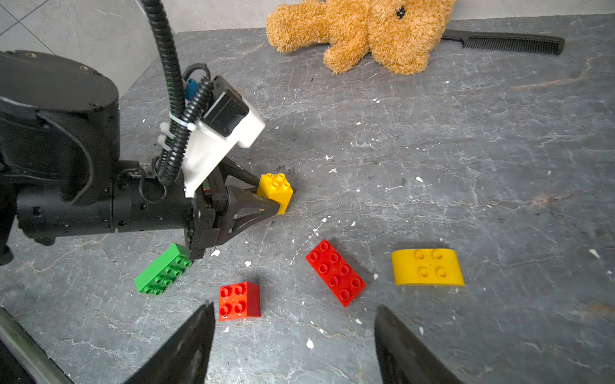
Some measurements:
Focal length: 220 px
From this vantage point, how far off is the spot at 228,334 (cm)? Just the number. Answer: 24.8
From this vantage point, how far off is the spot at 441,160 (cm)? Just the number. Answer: 28.7
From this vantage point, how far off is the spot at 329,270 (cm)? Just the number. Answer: 23.7
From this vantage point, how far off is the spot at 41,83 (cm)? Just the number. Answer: 11.7
